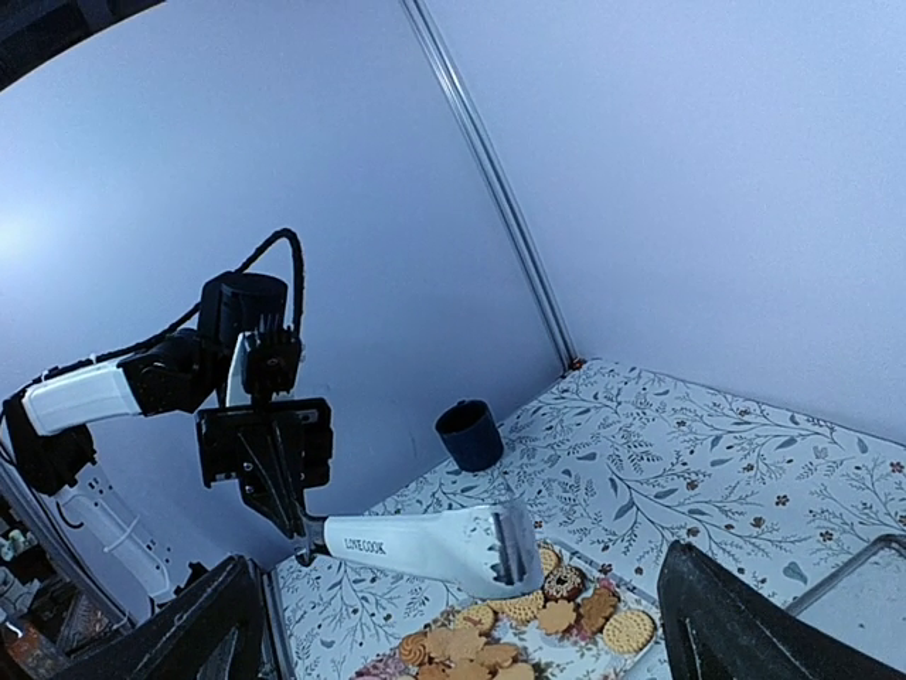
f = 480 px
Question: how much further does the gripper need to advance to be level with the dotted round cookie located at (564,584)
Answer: About 239 mm

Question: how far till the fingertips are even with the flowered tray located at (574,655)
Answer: About 157 mm

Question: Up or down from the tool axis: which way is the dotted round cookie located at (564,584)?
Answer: Down

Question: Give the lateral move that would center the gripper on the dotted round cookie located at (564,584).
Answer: Right: 115 mm

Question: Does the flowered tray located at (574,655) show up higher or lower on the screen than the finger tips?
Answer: Lower

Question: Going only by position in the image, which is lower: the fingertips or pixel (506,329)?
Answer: The fingertips

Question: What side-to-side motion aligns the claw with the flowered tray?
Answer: Right: 114 mm

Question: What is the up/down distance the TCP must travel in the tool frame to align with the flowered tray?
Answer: Down: 353 mm

